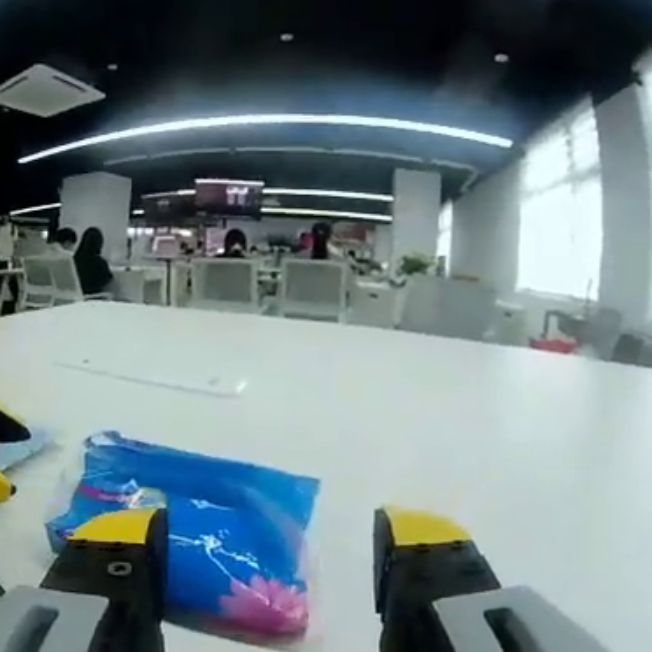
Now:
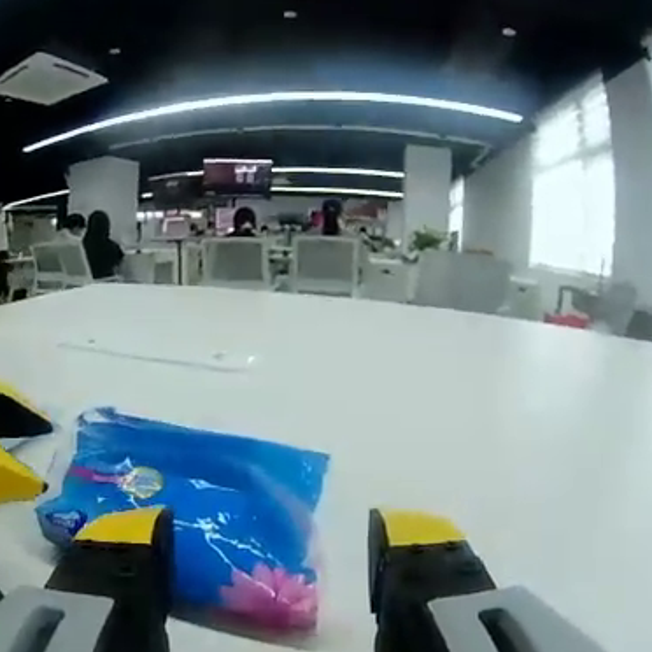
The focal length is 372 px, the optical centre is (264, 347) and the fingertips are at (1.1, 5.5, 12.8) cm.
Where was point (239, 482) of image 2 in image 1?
[235, 502]
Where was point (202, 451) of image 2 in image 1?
[202, 474]
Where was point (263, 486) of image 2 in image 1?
[258, 506]
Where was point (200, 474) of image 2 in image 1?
[202, 494]
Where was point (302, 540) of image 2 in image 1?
[293, 556]
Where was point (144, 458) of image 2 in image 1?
[149, 479]
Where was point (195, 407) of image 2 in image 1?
[192, 432]
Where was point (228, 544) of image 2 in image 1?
[228, 557]
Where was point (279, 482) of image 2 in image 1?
[273, 503]
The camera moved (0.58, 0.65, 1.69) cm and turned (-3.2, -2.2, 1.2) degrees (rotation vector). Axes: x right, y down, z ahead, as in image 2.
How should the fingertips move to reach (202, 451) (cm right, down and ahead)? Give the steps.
Match in image 1: (202, 474)
Lens distortion: small
With the camera's turn undone = (202, 474) rotated by (3.2, 2.2, -1.2) degrees = (220, 452)
Parallax in x = 220 - 202 = 18 px
Pixels from centre = 220 - 264 = -44 px
Depth = (focal length * move right - pixels from centre * move ahead) / parallax = (372 * 0.58 - (-44) * 1.69) / 18 = (215.76 - (-74.36)) / 18 = 290.12 / 18 = 16.1 cm
Right of the camera: about -2.8 cm
Down from the camera: about 4.7 cm
From the fingertips = (right, down, depth) - fingertips = (-2.8, 4.7, 16.1) - (1.1, 5.5, 12.8) = (-3.9, -0.8, 3.3) cm
Is that point where the fingertips would close? no
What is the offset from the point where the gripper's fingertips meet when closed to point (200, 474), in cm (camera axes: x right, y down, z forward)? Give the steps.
Match in image 1: (202, 494)
Lens distortion: too large to triangulate
Depth: about 15.8 cm
Right of the camera: about -2.8 cm
Down from the camera: about 5.7 cm
From the fingertips = (right, down, depth) - fingertips = (-2.8, 5.7, 15.8) - (1.1, 5.5, 12.8) = (-3.9, 0.2, 3.0) cm
Is that point where the fingertips would close? no
